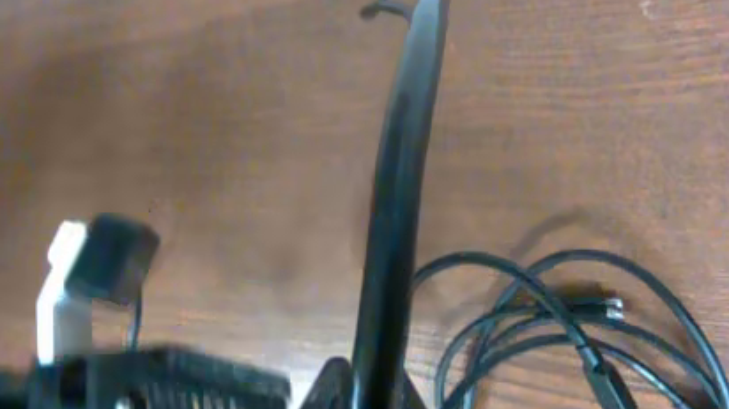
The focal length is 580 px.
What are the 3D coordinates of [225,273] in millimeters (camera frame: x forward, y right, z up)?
(464, -111, -55)

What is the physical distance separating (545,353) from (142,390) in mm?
216

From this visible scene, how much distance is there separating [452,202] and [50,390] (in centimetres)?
23.5

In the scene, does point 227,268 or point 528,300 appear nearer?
point 528,300

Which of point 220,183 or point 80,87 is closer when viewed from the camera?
point 220,183

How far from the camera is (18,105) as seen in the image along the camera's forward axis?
645 millimetres

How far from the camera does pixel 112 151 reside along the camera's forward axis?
548mm

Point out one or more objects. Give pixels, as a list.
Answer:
- black cable (469,259)

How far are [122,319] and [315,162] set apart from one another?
255 millimetres

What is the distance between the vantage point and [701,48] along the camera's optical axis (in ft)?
0.95

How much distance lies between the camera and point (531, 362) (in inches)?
13.07

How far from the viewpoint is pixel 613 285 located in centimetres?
30.9

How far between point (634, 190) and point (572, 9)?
10.9 cm

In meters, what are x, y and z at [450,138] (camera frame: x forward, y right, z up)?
(0.363, 0.054, 0.042)

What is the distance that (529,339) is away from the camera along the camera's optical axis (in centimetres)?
32.5

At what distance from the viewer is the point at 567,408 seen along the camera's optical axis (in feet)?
1.05

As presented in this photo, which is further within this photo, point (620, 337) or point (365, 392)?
point (620, 337)

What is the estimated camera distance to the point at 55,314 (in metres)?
0.27
